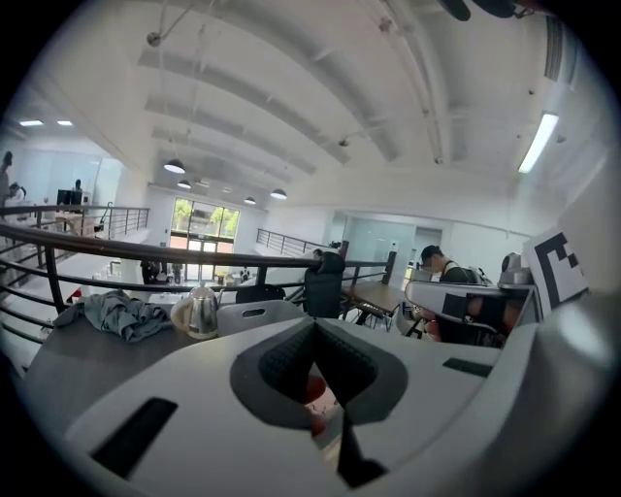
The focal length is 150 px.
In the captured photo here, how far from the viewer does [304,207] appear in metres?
5.362

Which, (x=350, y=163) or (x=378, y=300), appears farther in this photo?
(x=350, y=163)

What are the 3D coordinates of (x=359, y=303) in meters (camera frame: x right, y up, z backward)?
(0.480, -0.585, -1.405)

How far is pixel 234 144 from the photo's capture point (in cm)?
349.2

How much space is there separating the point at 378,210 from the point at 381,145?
5.107 feet

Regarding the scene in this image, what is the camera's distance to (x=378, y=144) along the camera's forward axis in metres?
2.667

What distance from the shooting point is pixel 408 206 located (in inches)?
118.67

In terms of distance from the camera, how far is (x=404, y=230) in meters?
4.474

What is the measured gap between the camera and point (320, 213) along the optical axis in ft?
16.092

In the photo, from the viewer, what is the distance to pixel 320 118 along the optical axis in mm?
2544

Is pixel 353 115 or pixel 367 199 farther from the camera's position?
pixel 367 199

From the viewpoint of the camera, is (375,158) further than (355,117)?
Yes

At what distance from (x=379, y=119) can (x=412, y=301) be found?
3309 millimetres

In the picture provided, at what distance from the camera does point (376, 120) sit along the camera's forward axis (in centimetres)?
214.3

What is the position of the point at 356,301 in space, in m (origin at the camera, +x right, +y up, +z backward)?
(0.459, -0.577, -1.443)

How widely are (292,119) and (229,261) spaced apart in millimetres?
3435

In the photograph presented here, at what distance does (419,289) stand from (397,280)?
520.1 centimetres
